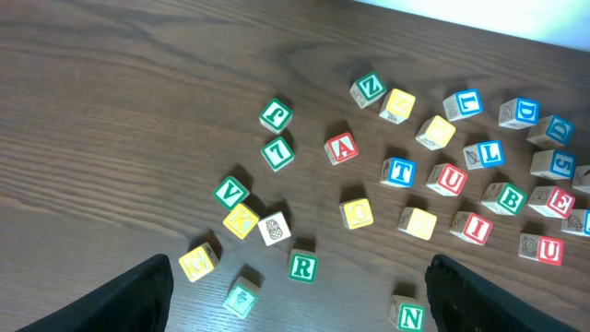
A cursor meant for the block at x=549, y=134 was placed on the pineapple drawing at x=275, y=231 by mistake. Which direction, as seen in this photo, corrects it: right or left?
right
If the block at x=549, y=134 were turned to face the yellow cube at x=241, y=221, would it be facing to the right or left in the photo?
left
